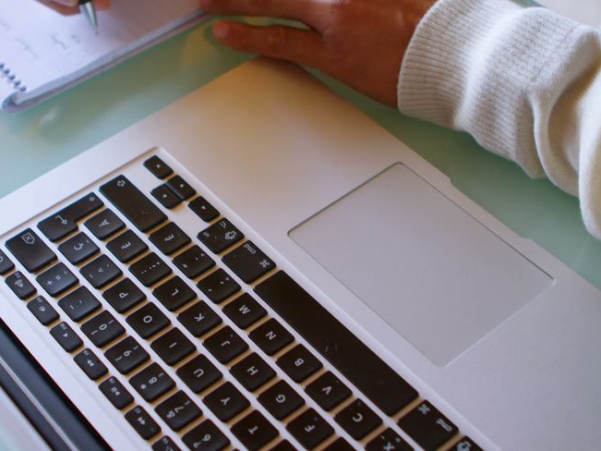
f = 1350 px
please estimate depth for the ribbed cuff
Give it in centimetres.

About 72.6 cm

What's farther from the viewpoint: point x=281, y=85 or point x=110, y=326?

Point x=281, y=85

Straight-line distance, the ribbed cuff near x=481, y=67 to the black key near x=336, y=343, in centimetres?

About 17.3 cm

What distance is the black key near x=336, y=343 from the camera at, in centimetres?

About 67.0 cm

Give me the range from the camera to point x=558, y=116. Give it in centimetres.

About 72.3 cm

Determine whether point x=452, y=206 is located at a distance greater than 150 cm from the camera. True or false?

False

